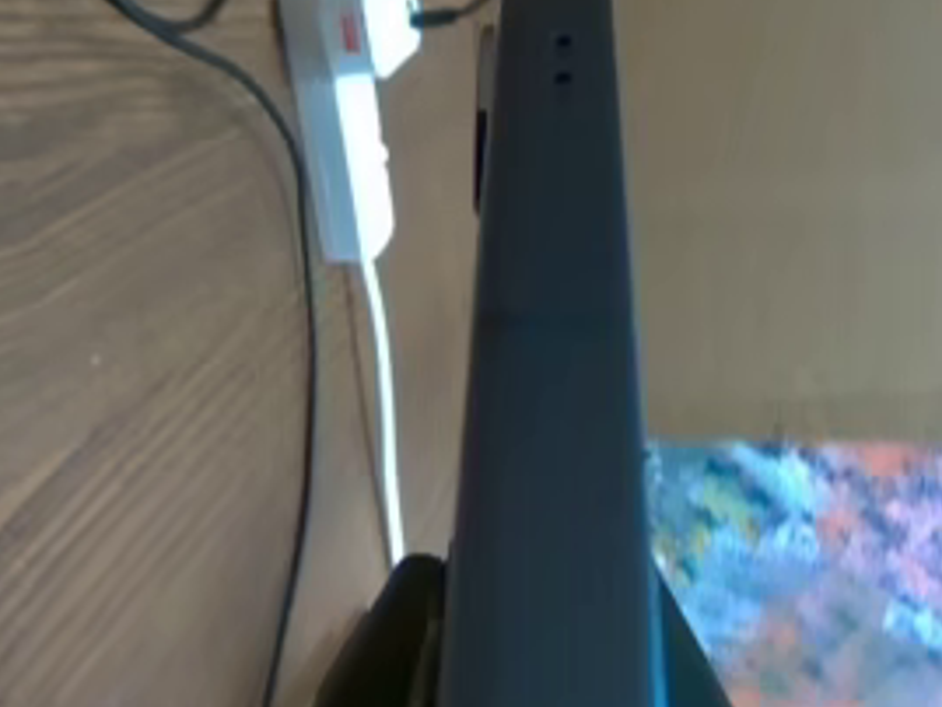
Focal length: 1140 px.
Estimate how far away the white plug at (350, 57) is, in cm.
57.5
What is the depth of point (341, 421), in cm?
63.2
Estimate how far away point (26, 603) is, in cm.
35.3
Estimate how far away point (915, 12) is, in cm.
91.7
